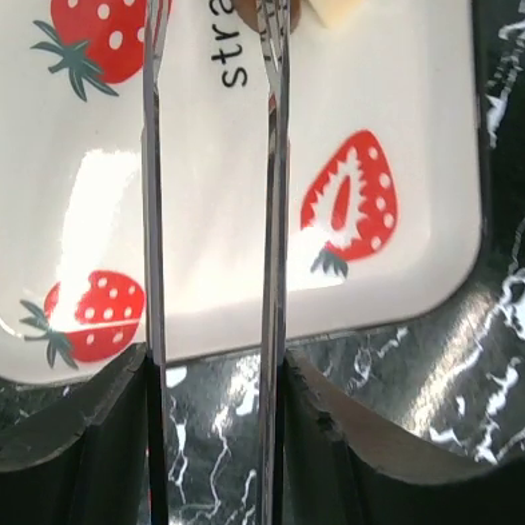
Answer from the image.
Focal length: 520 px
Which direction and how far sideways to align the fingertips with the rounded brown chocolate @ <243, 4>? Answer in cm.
right by 0.9 centimetres
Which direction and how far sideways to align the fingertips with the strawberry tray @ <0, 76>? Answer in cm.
left by 9.7 centimetres
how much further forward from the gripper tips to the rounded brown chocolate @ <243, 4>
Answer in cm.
about 15.1 centimetres
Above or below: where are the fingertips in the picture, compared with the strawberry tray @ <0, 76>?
below
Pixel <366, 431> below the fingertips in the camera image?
yes
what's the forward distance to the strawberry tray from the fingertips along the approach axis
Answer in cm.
about 13.8 centimetres
